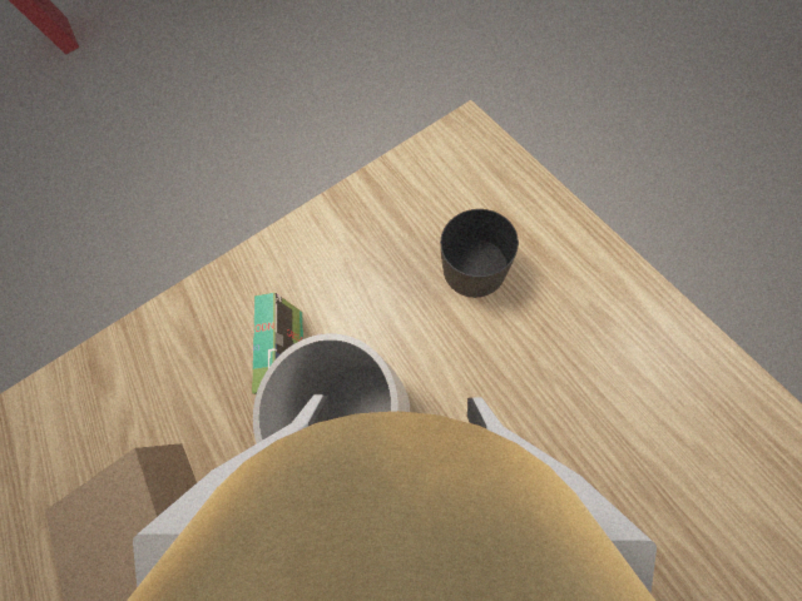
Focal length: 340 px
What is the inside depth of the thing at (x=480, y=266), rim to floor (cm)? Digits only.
5
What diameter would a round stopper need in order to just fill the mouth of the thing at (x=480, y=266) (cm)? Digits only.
7
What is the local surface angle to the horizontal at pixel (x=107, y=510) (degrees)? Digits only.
0
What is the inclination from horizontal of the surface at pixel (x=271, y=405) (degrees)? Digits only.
90
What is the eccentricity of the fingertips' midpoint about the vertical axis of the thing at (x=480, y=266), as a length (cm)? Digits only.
15
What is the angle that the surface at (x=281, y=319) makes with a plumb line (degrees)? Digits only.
1
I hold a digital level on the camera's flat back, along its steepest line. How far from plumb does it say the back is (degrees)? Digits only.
69
